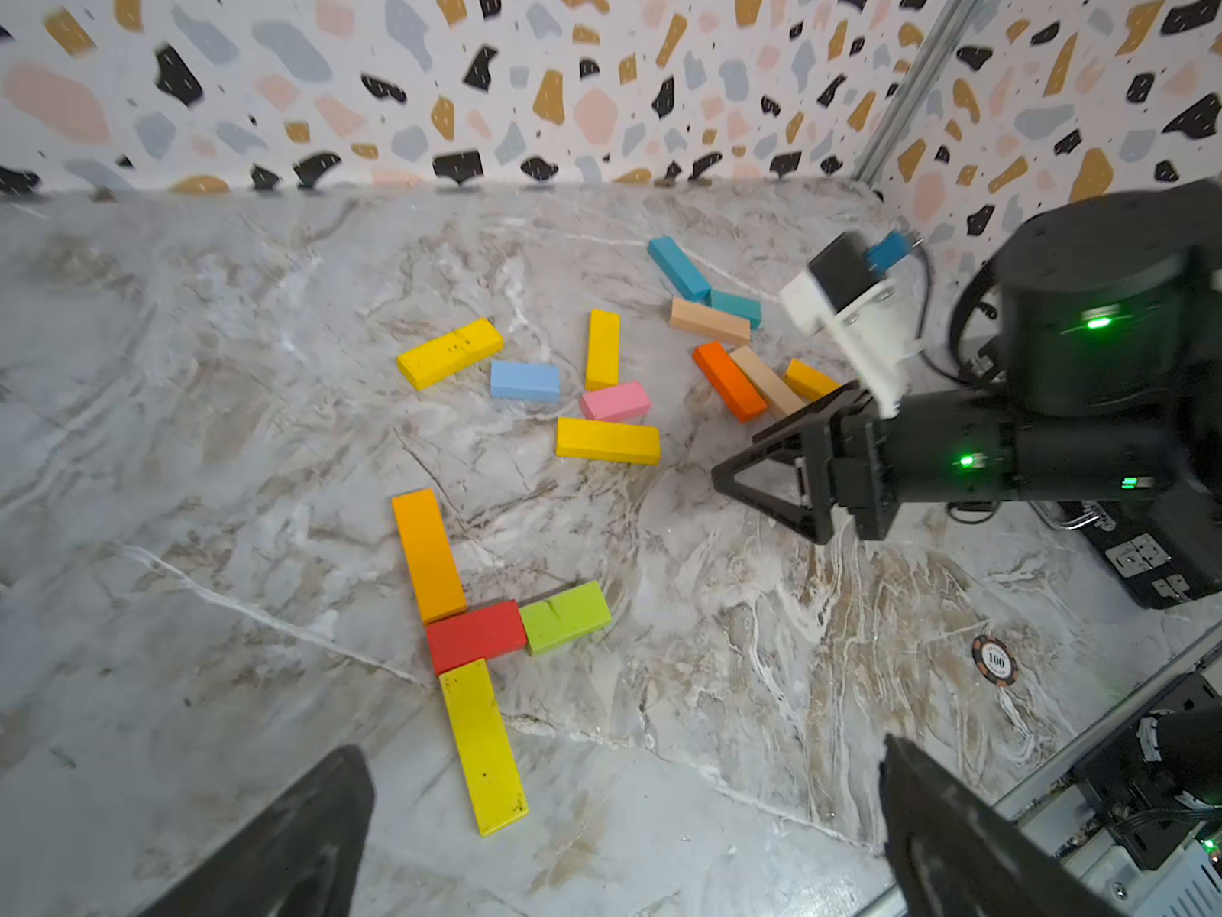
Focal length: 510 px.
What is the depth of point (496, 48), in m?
0.522
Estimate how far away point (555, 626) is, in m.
0.353
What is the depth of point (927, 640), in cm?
43.1
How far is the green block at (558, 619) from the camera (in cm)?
35.4
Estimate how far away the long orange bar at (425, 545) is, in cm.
35.4
